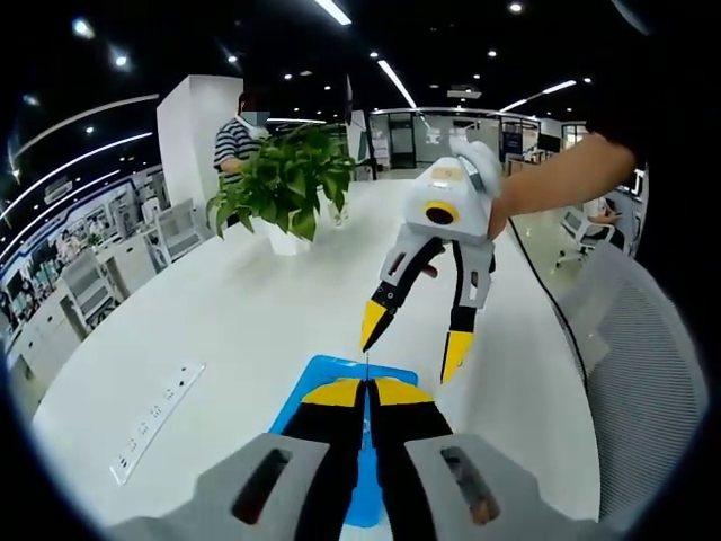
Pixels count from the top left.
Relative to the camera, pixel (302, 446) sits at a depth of 5.2 centimetres.
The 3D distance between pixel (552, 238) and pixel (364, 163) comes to 253.1 centimetres.
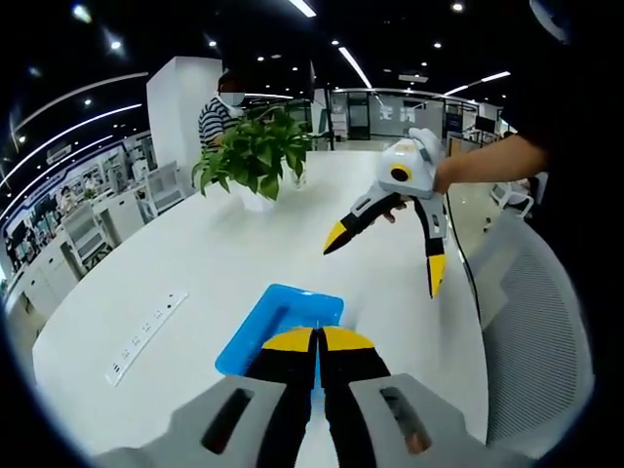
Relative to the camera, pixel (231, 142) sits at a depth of 54.9 centimetres.
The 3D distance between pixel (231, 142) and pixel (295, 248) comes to 38.2 centimetres.
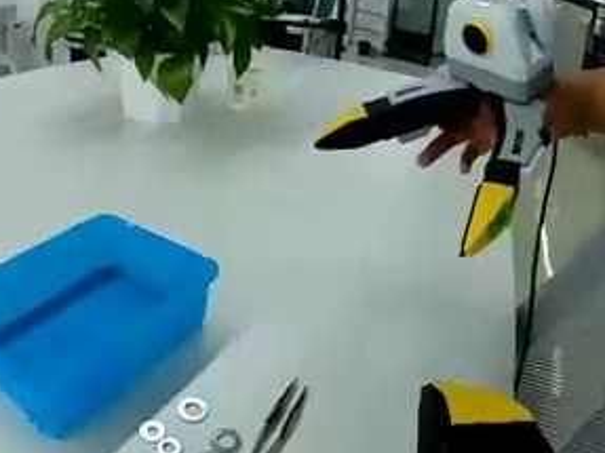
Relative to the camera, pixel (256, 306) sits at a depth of 36.7 centimetres.
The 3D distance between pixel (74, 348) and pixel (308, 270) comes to 22.6 centimetres.
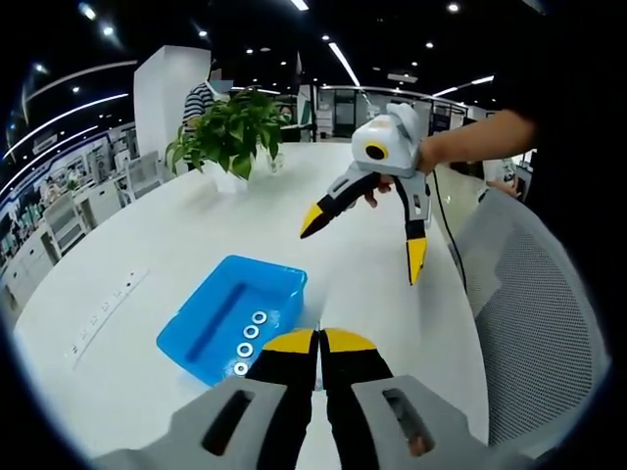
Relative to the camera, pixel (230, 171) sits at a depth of 53.9 centimetres.
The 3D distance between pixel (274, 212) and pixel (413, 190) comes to 35.6 centimetres.
